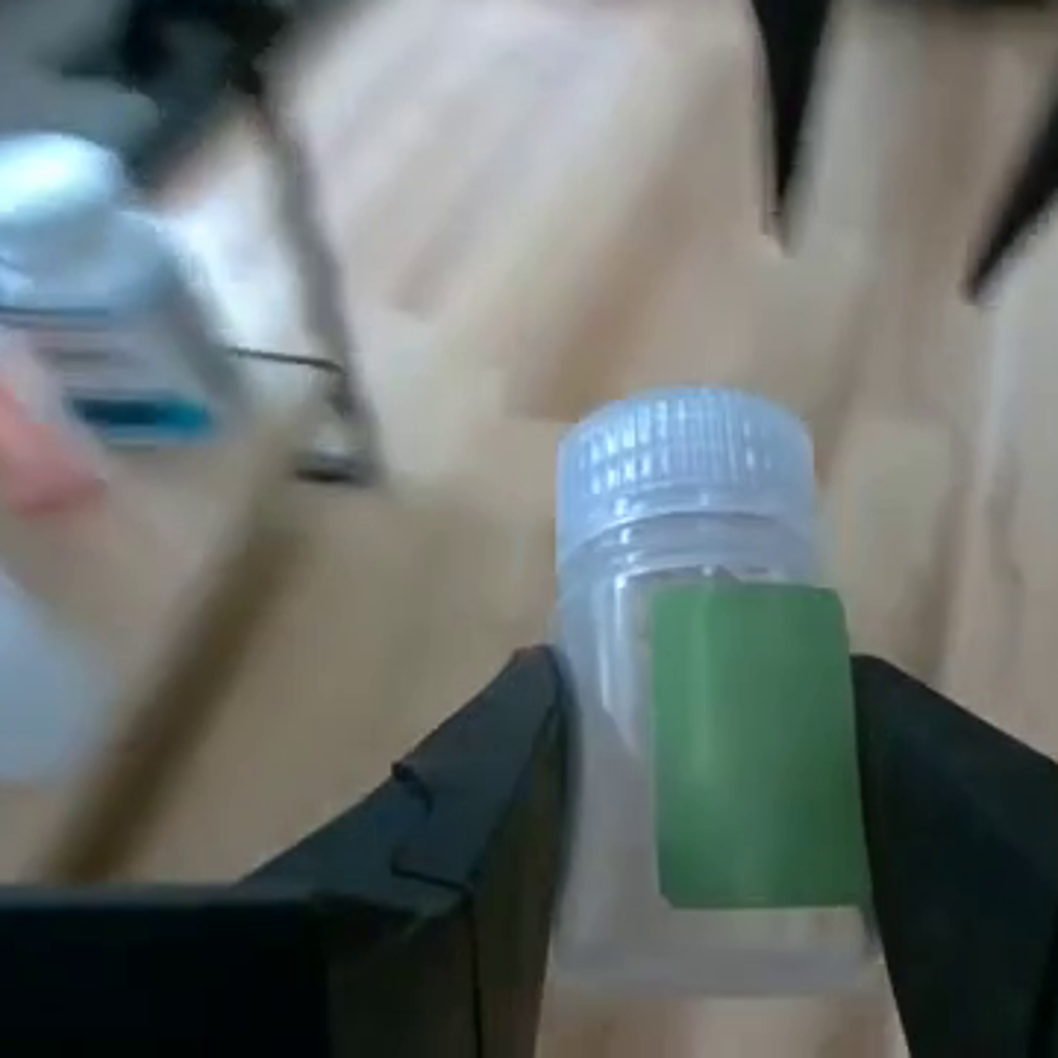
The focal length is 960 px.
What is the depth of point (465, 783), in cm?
7.3
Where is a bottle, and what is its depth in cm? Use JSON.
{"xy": [715, 886], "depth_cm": 8.6}
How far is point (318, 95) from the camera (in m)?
0.526
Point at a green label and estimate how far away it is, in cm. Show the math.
Pixel: (753, 692)
Edges: (748, 586), (764, 906)
Size in pixels = √((764 - 748)² + (906 - 586)²) = 320 px
Physical size ≈ 3.0 cm
Distance from the camera = focal length · physical size / size in pixels = 960 · 3.0 / 320 = 9.0 cm
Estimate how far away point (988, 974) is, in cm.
6.9
